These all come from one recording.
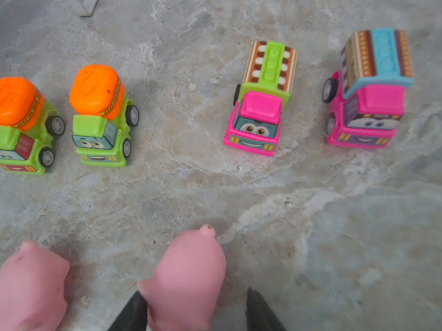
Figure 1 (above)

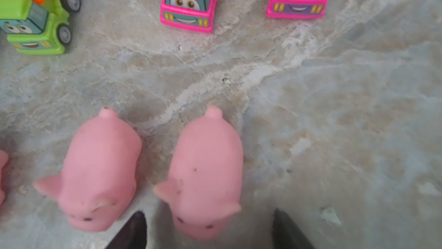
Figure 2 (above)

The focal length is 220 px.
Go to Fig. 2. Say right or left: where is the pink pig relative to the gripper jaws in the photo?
Left
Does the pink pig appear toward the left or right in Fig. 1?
Left
